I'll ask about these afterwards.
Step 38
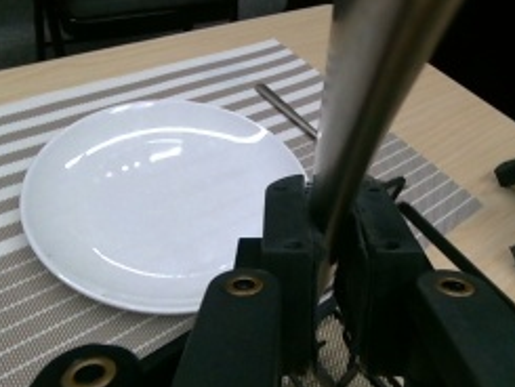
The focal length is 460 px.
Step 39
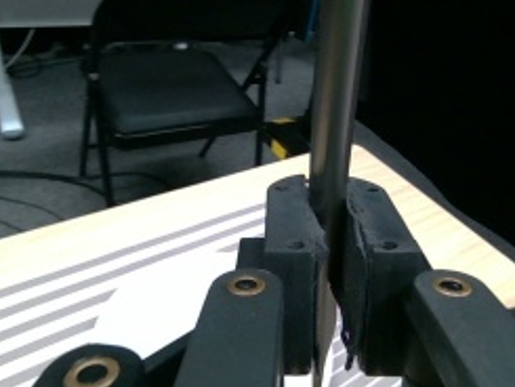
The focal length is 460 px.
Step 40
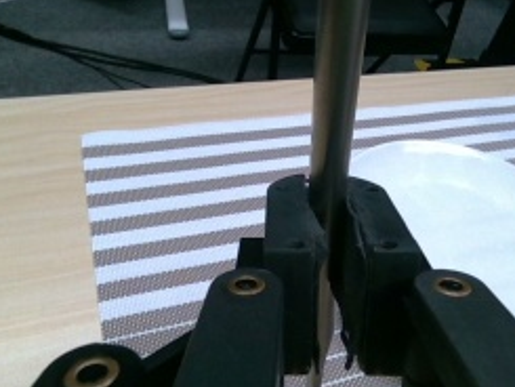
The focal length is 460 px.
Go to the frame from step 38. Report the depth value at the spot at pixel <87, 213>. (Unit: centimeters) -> 32.1 centimeters
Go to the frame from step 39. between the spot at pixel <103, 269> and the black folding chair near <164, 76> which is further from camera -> the black folding chair near <164, 76>
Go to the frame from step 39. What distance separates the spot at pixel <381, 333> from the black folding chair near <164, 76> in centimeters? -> 124.3 centimeters
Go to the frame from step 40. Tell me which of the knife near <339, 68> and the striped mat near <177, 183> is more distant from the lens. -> the striped mat
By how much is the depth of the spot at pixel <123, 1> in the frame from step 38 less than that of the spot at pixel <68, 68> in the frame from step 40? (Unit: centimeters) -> 51.2 centimeters
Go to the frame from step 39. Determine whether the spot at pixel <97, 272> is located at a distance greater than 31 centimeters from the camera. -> yep
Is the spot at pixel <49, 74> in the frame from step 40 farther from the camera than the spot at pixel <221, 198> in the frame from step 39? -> yep
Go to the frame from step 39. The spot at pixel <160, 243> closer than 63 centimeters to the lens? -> yep
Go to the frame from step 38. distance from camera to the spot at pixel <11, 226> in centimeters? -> 31.3 centimeters
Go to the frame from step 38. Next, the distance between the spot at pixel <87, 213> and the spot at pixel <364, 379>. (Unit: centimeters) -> 21.2 centimeters
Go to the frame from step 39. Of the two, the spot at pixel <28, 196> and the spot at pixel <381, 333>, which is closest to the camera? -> the spot at pixel <381, 333>
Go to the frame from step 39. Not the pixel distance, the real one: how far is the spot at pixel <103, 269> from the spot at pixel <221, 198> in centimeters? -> 16.5 centimeters
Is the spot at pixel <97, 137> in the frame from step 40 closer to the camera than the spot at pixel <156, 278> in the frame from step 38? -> nope
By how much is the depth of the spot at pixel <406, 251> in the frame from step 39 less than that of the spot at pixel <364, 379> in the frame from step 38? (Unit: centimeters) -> 19.3 centimeters
